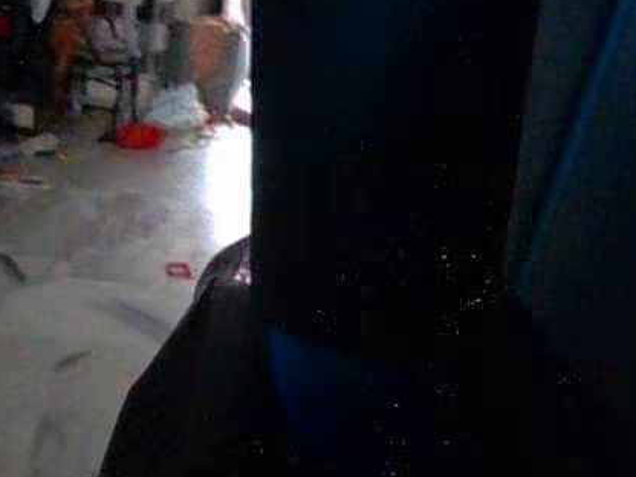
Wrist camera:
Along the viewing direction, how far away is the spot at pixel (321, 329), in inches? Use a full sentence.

The camera is separated from the spot at pixel (321, 329) by 2.4 in.

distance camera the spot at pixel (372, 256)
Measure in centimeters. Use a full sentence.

The depth of the spot at pixel (372, 256) is 5.9 cm.

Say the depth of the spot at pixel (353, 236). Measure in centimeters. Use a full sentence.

The camera is separated from the spot at pixel (353, 236) by 5.9 cm.

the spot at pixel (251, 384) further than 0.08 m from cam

Nope

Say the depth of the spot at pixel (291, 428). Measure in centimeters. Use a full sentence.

The spot at pixel (291, 428) lies at roughly 6.4 cm from the camera.

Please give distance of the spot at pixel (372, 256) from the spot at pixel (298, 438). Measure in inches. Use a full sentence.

The direct distance between the spot at pixel (372, 256) and the spot at pixel (298, 438) works out to 0.8 in.

